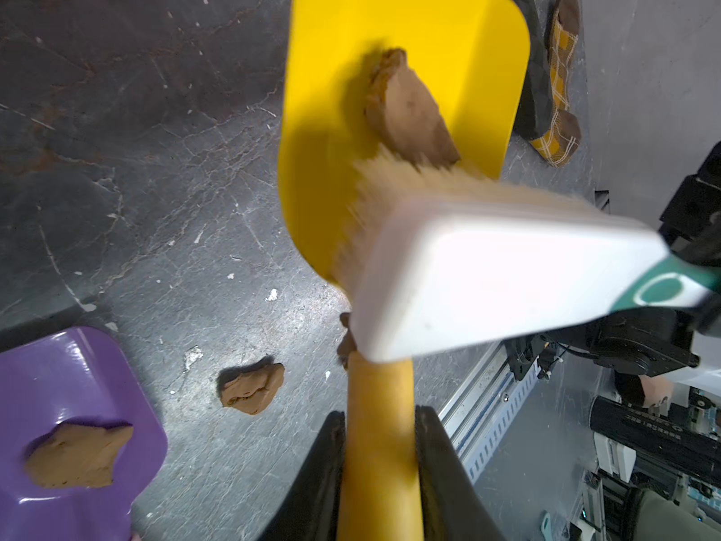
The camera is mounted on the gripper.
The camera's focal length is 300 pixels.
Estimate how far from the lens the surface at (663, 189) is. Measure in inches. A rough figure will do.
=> 19 inches
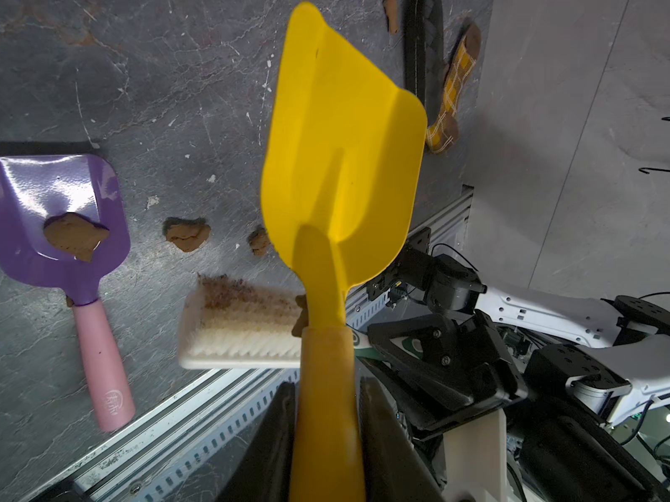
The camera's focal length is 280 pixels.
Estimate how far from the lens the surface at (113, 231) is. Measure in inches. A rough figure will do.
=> 8 inches
